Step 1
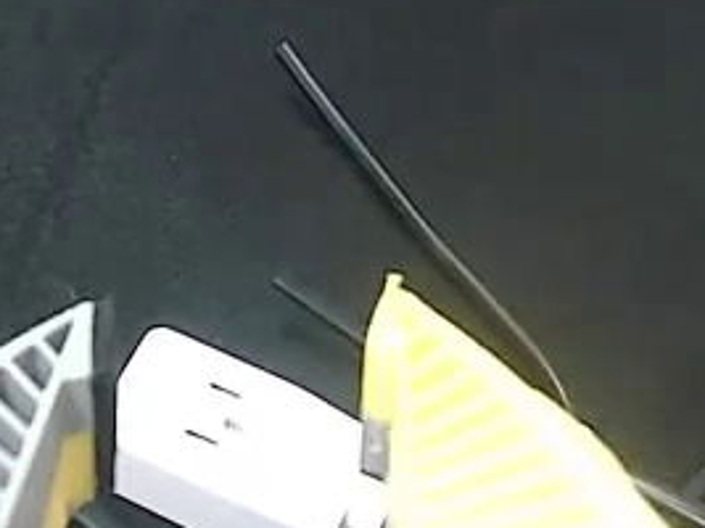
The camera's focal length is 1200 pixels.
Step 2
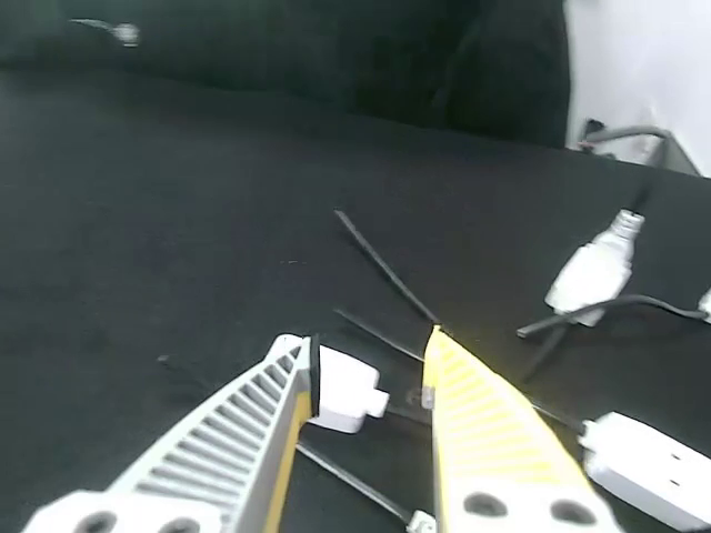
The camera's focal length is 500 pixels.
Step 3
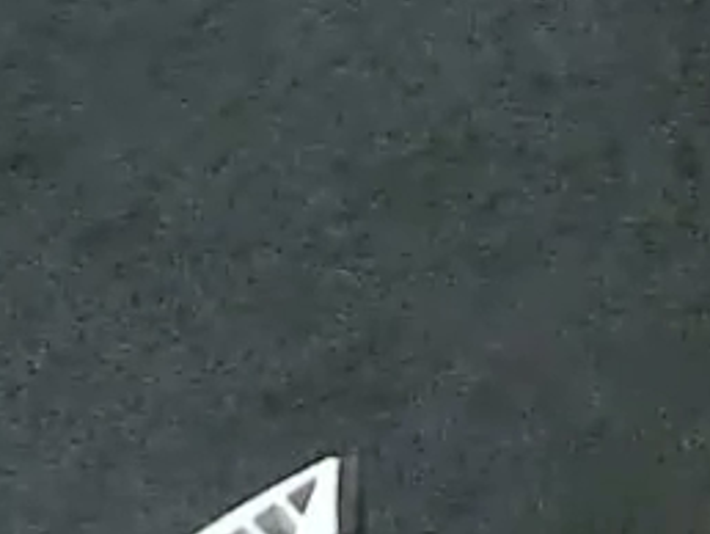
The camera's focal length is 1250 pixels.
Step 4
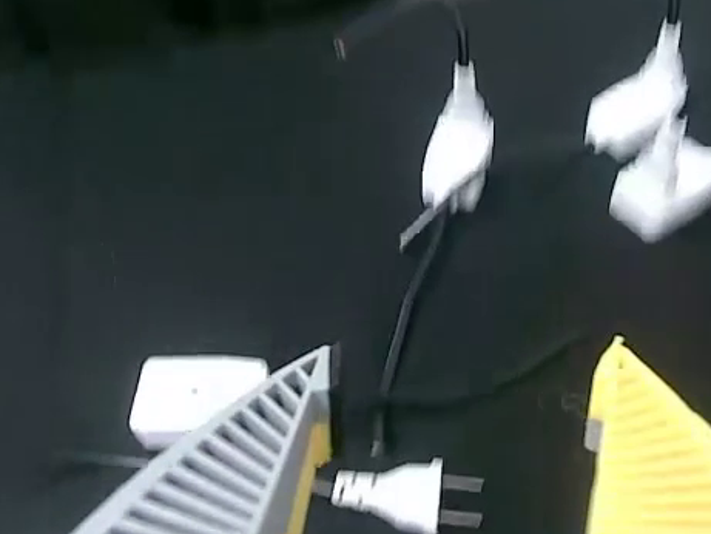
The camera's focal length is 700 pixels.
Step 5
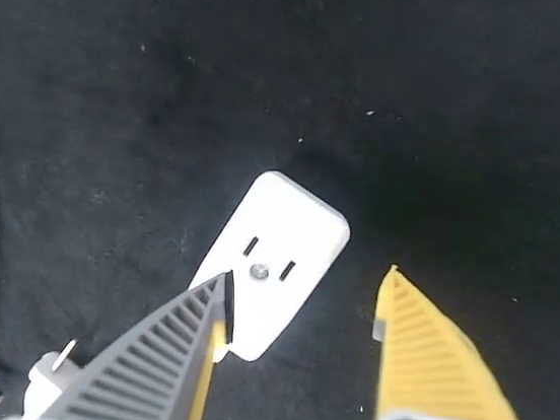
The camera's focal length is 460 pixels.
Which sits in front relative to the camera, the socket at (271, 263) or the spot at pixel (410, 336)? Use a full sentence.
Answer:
Of the socket at (271, 263) and the spot at pixel (410, 336), the lower depth value goes to the spot at pixel (410, 336).
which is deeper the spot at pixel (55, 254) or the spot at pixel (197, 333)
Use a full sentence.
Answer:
Of the spot at pixel (55, 254) and the spot at pixel (197, 333), the more distant from the viewpoint is the spot at pixel (55, 254).
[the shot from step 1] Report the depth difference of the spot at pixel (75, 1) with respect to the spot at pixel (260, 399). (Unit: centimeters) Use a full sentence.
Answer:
The camera's distance to the spot at pixel (75, 1) is greater than its distance to the spot at pixel (260, 399) by 9.0 centimeters.
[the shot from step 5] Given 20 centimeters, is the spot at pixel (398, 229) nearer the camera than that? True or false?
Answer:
True.
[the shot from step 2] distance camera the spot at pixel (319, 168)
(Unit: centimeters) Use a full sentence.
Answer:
The distance from the camera to the spot at pixel (319, 168) is 37.0 centimeters.
